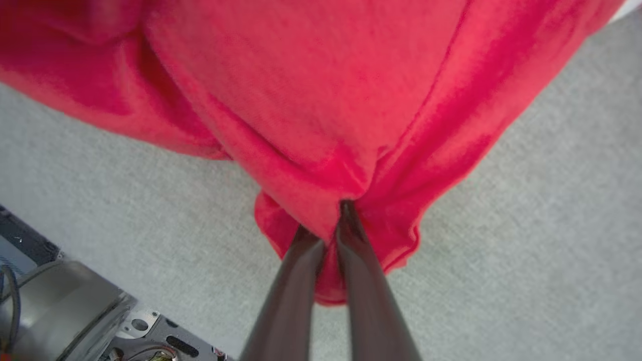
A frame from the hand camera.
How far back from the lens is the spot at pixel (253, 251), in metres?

Approximately 0.119 m

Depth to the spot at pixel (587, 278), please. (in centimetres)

Approximately 10.5 cm

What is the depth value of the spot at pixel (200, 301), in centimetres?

Approximately 13.2 cm

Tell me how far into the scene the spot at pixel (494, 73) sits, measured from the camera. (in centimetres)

Approximately 8.4 cm

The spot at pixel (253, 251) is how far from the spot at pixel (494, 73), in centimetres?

Approximately 12.2 cm

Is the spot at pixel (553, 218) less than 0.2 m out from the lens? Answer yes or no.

Yes

